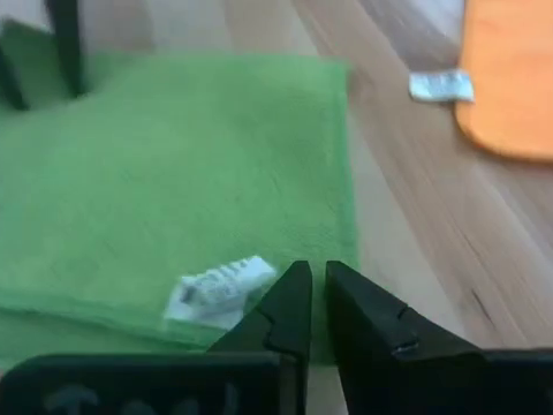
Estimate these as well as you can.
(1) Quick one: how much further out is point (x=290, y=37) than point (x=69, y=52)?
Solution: 63 mm
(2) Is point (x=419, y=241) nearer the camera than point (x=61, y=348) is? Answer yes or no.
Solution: No
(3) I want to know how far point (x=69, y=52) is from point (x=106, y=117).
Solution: 30 mm
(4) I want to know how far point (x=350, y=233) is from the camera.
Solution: 136 mm
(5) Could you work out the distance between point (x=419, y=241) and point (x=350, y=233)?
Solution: 27 mm
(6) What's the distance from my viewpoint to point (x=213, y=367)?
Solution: 34 mm
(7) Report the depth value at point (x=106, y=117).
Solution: 152 mm
